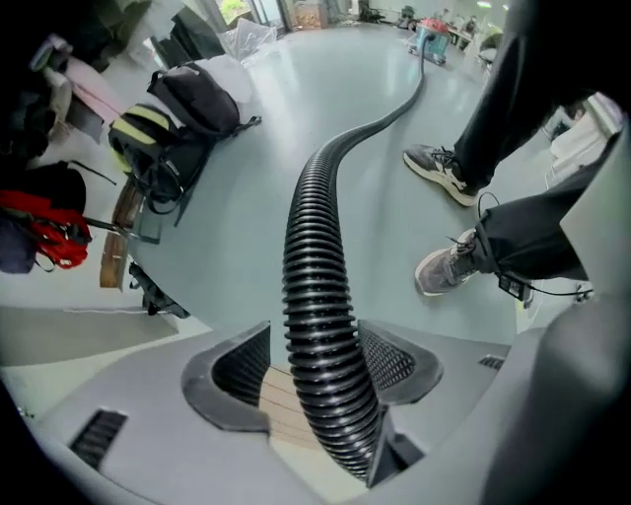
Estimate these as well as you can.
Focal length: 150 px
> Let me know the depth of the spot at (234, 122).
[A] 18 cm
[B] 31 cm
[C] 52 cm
[C] 52 cm
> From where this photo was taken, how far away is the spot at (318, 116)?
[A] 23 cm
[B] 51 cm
[B] 51 cm
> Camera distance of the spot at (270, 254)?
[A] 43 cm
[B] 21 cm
[A] 43 cm
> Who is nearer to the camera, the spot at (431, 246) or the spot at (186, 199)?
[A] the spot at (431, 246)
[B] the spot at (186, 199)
[A] the spot at (431, 246)
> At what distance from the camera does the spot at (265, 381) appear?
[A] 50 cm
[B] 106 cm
[A] 50 cm
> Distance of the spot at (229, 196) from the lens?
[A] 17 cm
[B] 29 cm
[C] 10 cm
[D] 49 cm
[D] 49 cm
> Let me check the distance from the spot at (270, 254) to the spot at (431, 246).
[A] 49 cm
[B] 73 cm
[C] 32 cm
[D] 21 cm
[A] 49 cm
